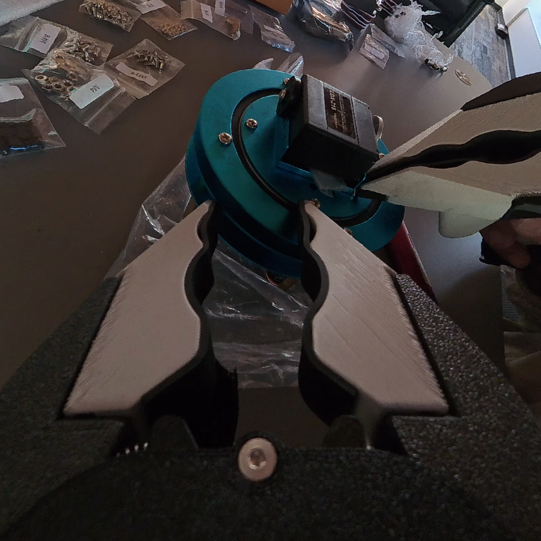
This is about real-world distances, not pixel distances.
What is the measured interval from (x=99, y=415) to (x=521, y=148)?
207 mm

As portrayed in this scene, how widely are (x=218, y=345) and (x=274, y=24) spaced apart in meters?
0.357

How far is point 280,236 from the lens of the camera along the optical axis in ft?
0.477

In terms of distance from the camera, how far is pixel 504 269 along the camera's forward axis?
0.338 meters

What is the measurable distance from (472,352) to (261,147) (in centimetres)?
12.2

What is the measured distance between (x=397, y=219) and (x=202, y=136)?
0.358 feet

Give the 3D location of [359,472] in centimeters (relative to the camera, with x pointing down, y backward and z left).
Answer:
(2.9, -5.4, -1.3)

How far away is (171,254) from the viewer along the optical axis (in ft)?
0.329

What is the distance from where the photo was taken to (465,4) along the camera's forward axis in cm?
175.0

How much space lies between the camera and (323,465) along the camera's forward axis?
54 mm

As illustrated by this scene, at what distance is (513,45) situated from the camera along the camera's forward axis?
3.842m

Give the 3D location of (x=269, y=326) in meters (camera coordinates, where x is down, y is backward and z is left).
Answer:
(0.032, -0.206, 0.001)

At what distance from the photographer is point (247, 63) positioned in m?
0.307

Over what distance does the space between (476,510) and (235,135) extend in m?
0.149

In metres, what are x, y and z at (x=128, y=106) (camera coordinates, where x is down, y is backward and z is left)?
(-0.115, -0.227, 0.100)

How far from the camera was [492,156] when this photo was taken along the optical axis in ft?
0.580

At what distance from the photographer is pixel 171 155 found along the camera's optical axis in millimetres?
227
